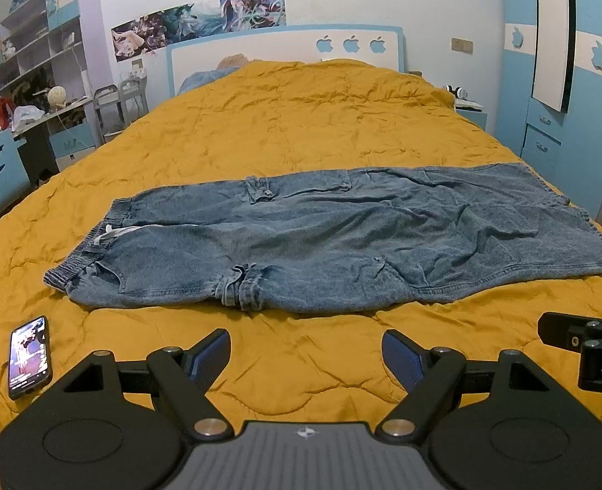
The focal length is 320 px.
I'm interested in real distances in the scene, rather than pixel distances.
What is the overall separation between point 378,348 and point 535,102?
205.1 cm

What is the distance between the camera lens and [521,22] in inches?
50.46

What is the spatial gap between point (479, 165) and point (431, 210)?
36.6 cm

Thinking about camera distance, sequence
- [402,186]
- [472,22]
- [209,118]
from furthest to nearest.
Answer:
[472,22], [209,118], [402,186]

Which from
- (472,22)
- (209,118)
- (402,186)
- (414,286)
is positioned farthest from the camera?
(472,22)

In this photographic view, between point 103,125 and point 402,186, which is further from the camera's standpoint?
point 103,125

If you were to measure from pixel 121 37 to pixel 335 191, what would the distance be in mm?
2203

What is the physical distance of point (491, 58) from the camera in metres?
1.690

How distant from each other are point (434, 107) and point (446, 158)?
0.683 metres

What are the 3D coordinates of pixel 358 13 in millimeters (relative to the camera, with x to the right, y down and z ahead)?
(359, -1484, 1625)

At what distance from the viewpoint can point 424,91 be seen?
4.352ft

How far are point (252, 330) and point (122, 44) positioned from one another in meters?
2.397

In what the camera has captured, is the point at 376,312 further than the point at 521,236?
No

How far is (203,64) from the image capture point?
1.792 m

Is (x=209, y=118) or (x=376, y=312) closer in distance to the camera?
(x=376, y=312)

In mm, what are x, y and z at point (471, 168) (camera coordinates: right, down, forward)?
(419, -193, 695)

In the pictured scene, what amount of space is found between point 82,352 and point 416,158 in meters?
0.794

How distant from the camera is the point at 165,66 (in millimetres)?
1810

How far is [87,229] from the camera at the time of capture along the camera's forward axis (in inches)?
21.56

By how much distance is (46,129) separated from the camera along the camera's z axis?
1631mm

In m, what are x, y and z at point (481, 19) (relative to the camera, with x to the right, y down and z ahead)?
(1.230, -1.575, 1.528)

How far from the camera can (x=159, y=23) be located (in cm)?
163.4

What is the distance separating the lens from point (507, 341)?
0.872 ft
